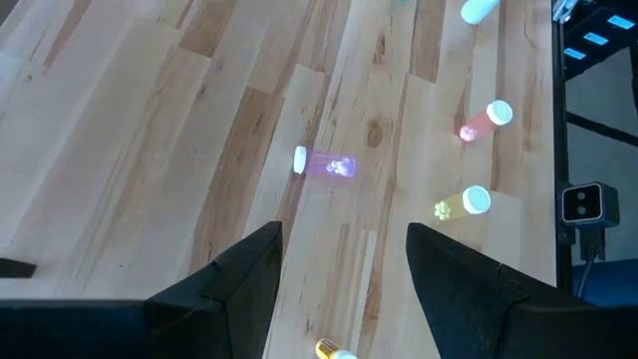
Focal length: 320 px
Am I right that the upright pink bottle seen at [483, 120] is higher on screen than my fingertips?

yes

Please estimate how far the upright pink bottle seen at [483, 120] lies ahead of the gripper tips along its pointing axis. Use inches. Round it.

10 in

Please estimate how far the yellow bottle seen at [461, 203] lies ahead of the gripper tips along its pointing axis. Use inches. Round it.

8 in

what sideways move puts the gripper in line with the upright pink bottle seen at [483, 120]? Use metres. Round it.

right 0.17 m

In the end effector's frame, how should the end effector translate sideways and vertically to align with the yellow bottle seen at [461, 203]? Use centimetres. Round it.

right 13 cm, down 7 cm

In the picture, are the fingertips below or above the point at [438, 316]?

above

